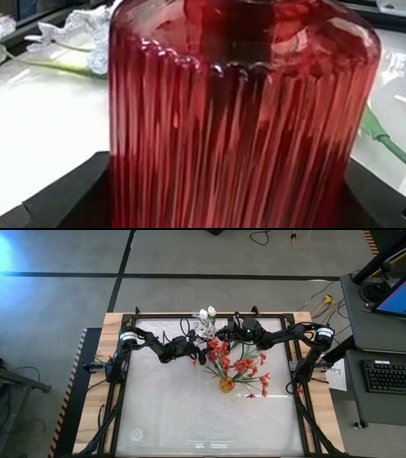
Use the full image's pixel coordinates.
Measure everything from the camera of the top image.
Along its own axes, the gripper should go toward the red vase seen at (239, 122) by 0 in to the right and 1 in up.
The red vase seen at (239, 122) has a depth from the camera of 3 in.
